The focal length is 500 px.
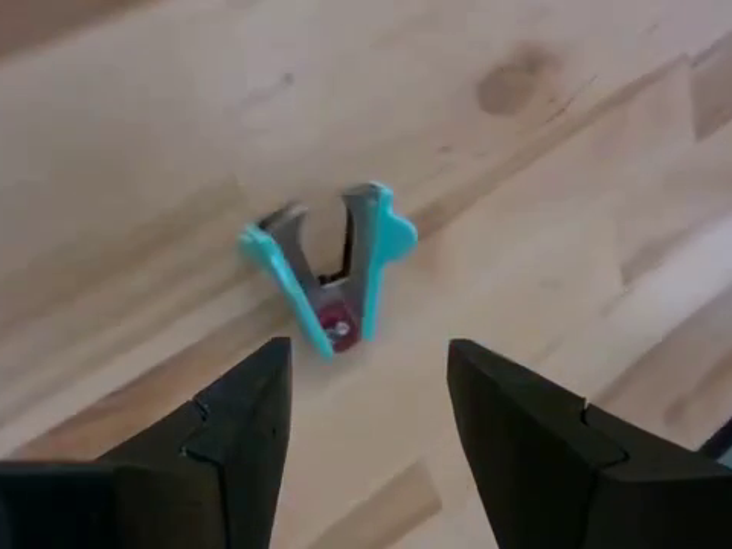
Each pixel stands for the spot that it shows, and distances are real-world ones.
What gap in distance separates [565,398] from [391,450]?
0.15 m

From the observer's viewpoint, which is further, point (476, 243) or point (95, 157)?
point (476, 243)

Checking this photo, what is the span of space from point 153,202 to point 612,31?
0.21 metres

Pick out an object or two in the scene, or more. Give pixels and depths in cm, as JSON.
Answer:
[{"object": "teal staple remover", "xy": [340, 307], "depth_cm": 17.1}]

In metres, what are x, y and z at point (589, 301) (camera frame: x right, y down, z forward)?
(0.113, 0.014, 0.261)

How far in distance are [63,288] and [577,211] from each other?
8.55 inches

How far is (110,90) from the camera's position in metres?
0.13

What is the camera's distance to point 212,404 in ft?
0.23

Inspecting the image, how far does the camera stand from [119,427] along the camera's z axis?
0.15m

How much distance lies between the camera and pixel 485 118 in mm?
202

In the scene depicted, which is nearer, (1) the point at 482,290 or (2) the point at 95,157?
(2) the point at 95,157

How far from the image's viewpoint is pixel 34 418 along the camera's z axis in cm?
13.7

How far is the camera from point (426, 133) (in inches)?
7.42

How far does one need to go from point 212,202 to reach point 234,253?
0.02 m

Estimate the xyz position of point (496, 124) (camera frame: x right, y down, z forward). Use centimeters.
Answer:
(5.2, -6.1, 20.5)

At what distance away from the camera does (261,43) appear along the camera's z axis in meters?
0.15

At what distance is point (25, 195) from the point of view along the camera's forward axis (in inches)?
4.93
